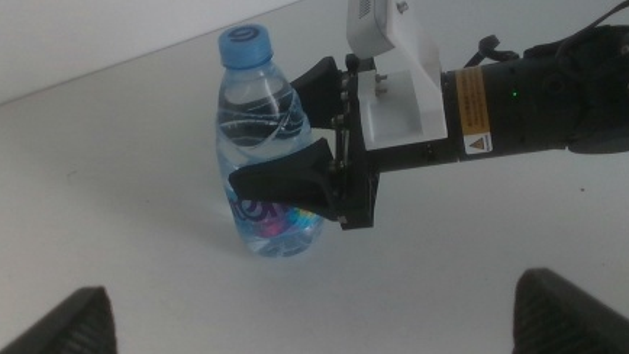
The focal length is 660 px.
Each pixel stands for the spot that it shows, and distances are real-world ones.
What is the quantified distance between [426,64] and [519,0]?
1.263ft

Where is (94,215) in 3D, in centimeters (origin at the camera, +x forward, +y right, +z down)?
(52.5, -17.6, 3.1)

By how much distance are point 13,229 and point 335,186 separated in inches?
11.16

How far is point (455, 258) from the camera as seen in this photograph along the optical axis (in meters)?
0.49

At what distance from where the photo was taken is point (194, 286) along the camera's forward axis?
47.8cm

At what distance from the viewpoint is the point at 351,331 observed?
451mm

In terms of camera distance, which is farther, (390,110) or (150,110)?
(150,110)

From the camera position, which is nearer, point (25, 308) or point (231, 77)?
point (231, 77)

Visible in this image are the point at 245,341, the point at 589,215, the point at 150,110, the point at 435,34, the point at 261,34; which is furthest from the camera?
the point at 435,34

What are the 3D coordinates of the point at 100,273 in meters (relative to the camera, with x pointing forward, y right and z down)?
(0.488, -0.159, 0.072)

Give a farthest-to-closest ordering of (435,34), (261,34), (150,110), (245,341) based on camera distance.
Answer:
(435,34) → (150,110) → (245,341) → (261,34)

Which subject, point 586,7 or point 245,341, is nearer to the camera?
point 245,341

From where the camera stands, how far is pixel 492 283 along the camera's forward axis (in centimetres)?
47.4

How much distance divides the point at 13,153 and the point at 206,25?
0.23 m

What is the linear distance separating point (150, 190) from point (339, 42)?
0.819ft

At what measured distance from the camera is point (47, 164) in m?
0.56

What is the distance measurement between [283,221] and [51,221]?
204mm

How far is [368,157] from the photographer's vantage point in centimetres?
38.4

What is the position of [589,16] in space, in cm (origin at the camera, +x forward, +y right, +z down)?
(67.4, 28.0, -16.4)

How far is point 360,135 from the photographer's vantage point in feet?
1.25

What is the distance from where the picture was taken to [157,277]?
48.4 centimetres

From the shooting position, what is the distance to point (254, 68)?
37.7 cm

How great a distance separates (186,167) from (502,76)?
28.7 centimetres
